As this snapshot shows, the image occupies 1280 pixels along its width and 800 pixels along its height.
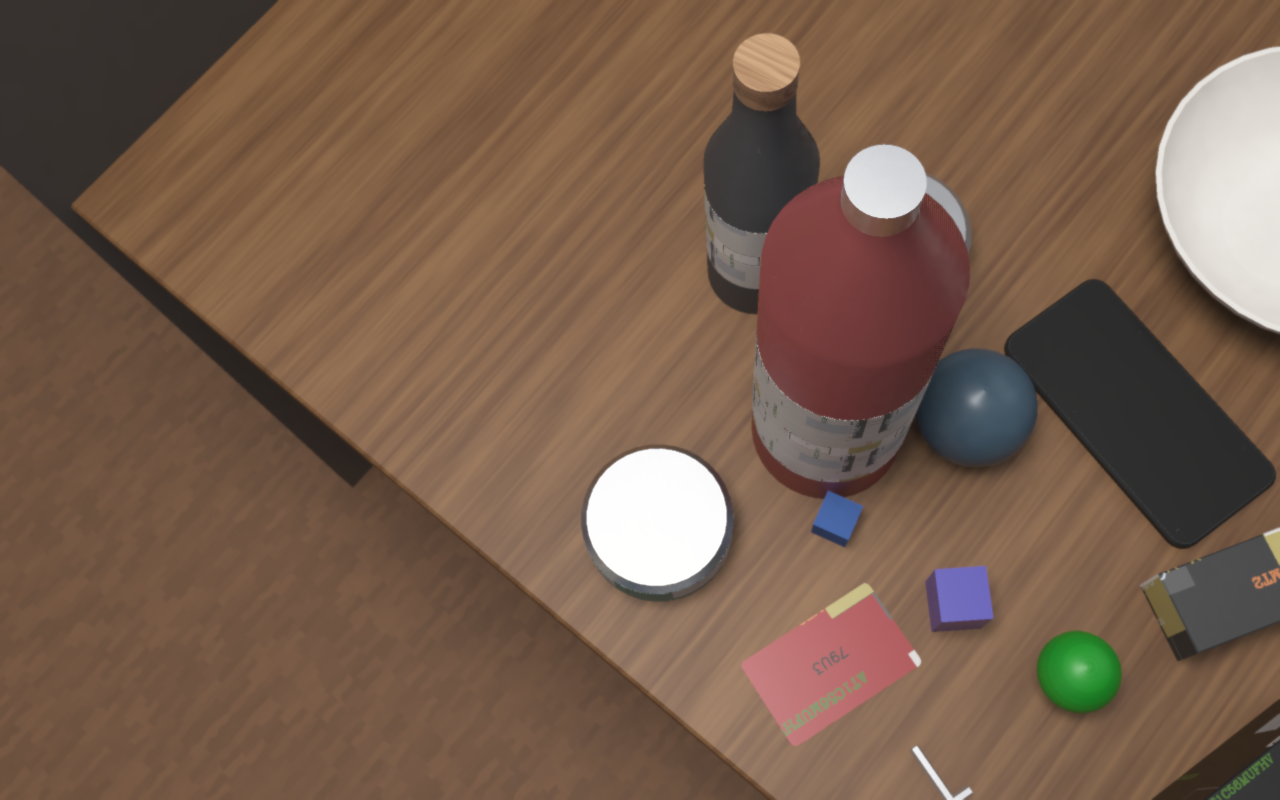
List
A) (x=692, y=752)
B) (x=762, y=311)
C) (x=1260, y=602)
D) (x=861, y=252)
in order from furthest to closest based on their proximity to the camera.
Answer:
(x=692, y=752) > (x=1260, y=602) > (x=762, y=311) > (x=861, y=252)

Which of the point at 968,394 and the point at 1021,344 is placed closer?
the point at 968,394

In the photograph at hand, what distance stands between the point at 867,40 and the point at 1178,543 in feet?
1.206

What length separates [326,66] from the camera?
34.76 inches

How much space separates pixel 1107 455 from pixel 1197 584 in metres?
0.089

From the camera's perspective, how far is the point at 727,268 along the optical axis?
75.9 cm

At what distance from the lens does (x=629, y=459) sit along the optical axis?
0.750m

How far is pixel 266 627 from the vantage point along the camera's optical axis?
58.69 inches

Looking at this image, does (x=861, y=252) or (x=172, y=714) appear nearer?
(x=861, y=252)

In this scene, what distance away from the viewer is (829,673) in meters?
0.740

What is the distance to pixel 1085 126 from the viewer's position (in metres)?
0.834

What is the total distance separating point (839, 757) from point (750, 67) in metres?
0.372

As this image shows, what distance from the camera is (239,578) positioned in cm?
151.0

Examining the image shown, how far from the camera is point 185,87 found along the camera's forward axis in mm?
881

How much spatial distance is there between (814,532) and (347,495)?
88.5 centimetres

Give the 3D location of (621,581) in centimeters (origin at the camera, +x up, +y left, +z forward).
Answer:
(-9.9, 1.0, 73.2)

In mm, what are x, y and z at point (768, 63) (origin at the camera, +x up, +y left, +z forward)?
(151, -58, 599)

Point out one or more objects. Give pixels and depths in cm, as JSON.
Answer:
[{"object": "ball", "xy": [977, 408], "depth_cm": 71.6}, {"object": "phone", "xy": [1140, 414], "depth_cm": 76.7}]
